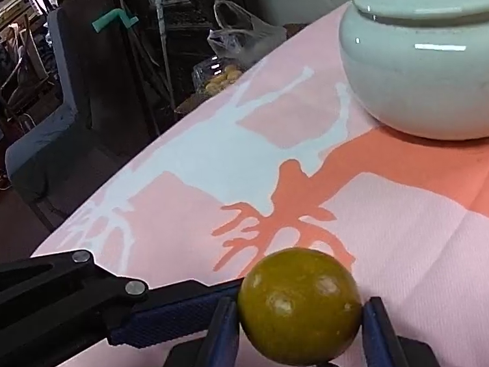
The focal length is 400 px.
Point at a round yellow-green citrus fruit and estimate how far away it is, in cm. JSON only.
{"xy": [300, 304], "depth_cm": 11.2}
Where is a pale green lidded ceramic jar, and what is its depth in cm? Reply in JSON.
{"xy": [449, 57], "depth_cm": 17.6}
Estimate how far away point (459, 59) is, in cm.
17.5
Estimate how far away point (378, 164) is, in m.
0.223
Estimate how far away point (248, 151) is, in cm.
25.7
